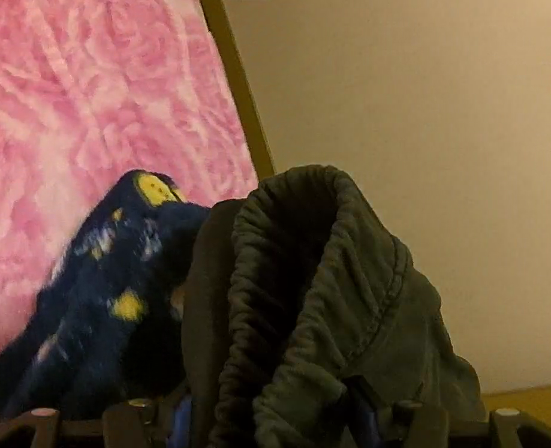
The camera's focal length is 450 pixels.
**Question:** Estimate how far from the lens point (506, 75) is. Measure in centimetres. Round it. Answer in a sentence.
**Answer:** The camera depth at point (506, 75) is 121 cm.

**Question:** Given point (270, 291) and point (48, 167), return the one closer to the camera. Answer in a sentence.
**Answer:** For point (270, 291) versus point (48, 167), closer to the camera is point (270, 291).

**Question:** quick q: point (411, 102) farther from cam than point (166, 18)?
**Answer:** Yep.

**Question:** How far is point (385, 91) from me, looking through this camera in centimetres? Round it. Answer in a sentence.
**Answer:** The camera sees point (385, 91) at a depth of 140 cm.

